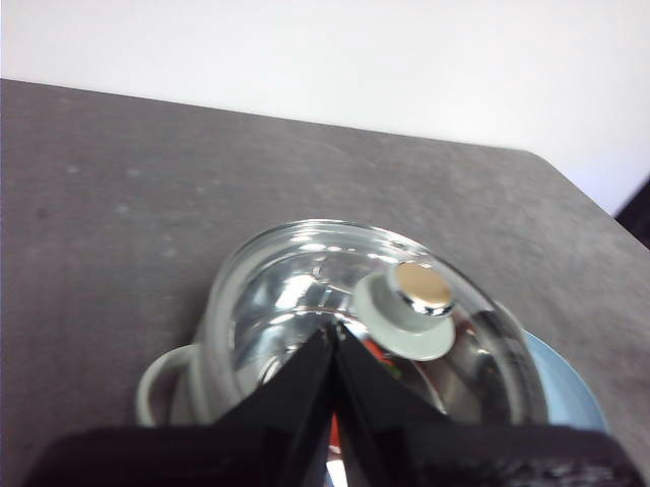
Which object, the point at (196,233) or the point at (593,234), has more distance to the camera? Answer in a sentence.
Between the point at (196,233) and the point at (593,234), the more distant from the lens is the point at (593,234).

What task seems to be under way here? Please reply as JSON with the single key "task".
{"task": "placing a lid on a pot or removing it"}

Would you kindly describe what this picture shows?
A dark gripper is in front of a pot with a clear, metal-rimmed lid on a dark brownish-grey surface, with part of something blue visible to the right and a pale wall behind.

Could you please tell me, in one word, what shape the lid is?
Round

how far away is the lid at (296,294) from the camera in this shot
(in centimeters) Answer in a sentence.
The range from the camera to the lid at (296,294) is 36.7 cm.

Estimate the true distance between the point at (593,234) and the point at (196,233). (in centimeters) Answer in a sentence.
The distance of the point at (593,234) from the point at (196,233) is about 76.2 cm.

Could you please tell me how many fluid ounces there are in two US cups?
There are 16 US fluid ounces in two US cups.

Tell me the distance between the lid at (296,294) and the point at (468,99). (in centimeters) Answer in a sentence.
The actual distance between the lid at (296,294) and the point at (468,99) is close to 73.6 cm.

